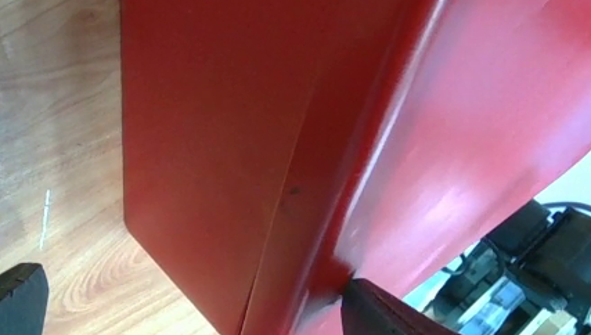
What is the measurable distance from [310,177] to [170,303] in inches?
6.60

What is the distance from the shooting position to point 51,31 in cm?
11.5

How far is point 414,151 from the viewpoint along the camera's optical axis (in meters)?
0.11

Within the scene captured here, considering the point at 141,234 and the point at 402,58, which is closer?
the point at 402,58

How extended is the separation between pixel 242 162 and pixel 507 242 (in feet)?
1.74

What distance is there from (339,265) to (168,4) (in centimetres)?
6.3

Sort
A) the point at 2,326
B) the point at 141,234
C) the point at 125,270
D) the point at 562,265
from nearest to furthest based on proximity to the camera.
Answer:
1. the point at 2,326
2. the point at 141,234
3. the point at 125,270
4. the point at 562,265

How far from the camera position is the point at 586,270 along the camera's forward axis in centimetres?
56.1

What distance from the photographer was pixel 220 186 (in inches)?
5.01

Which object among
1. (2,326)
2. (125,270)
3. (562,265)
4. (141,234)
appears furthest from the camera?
(562,265)

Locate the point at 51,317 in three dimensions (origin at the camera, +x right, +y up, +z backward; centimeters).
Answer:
(-8.1, -5.0, -18.6)

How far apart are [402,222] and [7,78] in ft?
0.30

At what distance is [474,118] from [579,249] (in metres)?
0.49

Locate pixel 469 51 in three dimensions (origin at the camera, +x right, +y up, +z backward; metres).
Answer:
(0.027, 0.018, -0.101)

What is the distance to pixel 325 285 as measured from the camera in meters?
0.13

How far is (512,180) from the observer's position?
0.20 metres

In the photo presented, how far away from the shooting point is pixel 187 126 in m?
0.13

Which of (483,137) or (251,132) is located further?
(483,137)

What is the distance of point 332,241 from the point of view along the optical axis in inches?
4.54

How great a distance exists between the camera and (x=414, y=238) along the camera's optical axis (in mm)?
161

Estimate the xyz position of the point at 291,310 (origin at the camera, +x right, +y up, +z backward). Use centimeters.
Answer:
(-0.1, -3.2, -13.2)

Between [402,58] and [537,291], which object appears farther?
[537,291]

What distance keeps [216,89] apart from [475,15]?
0.05 m
